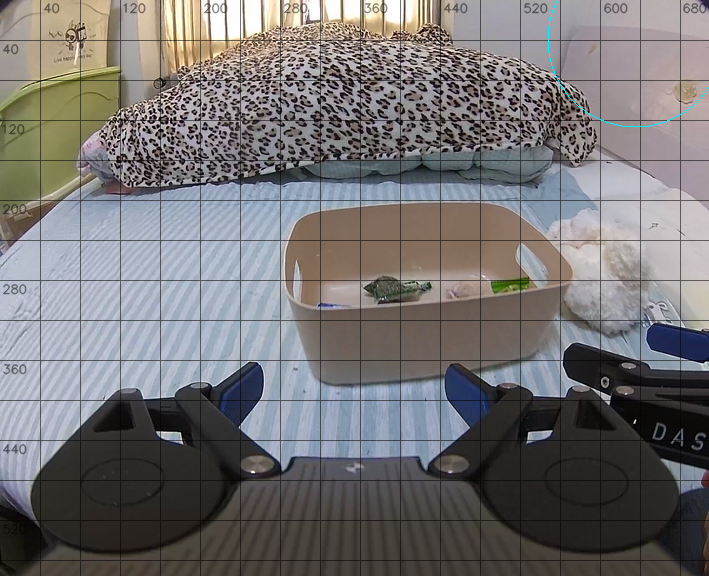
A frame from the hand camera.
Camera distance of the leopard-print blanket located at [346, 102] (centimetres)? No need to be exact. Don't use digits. sixty-eight centimetres
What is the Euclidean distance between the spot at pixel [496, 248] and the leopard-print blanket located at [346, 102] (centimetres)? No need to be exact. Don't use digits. fifty centimetres
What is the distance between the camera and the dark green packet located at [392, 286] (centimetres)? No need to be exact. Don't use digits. forty-three centimetres
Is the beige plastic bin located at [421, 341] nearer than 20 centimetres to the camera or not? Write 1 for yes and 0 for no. 0
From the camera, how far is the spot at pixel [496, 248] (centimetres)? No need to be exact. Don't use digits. forty-five centimetres
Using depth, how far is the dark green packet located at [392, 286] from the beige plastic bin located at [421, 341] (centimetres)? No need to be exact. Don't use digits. fifteen centimetres
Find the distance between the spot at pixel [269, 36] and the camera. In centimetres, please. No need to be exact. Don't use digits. one hundred twenty-four centimetres
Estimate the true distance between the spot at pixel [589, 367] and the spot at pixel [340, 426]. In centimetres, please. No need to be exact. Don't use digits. twenty-three centimetres
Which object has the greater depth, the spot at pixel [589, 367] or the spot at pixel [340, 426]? the spot at pixel [340, 426]
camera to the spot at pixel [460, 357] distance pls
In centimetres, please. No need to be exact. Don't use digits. thirty-two centimetres
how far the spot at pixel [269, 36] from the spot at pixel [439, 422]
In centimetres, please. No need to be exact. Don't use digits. one hundred seventy-four centimetres
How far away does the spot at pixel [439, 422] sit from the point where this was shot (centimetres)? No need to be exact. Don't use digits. thirty centimetres
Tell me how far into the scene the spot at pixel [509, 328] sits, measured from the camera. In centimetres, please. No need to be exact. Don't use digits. thirty centimetres
